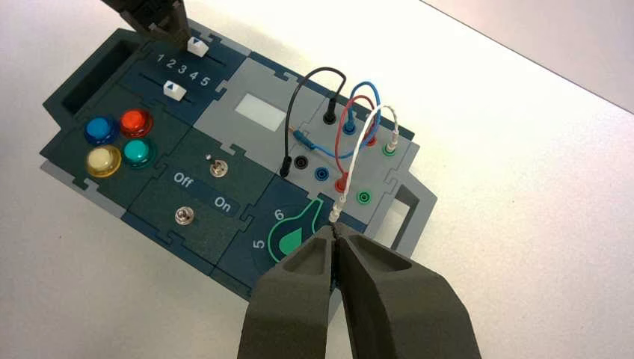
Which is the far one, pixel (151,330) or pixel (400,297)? pixel (151,330)
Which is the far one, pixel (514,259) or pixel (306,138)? pixel (514,259)
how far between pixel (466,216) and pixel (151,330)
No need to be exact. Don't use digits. three hundred seventy-nine millimetres
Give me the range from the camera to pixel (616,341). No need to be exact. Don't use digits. three hundred forty-one millimetres
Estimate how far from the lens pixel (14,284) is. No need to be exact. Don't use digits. three hundred fifty millimetres
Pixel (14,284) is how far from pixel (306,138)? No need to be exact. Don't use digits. three hundred sixty-three millimetres
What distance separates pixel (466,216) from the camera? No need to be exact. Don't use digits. three hundred eighty-one millimetres
